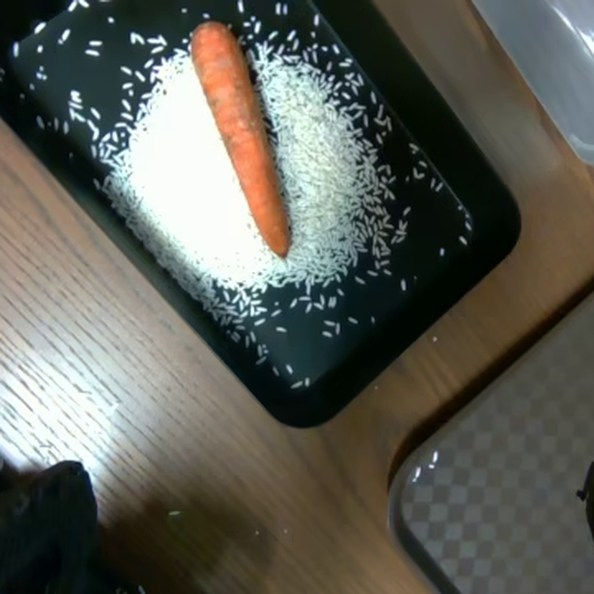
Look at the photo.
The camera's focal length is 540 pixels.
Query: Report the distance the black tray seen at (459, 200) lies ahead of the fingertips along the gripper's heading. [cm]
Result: ~26.2 cm
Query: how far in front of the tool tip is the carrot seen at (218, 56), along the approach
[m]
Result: ~0.235 m
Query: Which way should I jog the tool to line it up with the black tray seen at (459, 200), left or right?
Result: right
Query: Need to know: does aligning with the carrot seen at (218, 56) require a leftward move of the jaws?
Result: yes
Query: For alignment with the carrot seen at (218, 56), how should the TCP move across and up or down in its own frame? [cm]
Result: left 6.2 cm, up 6.3 cm
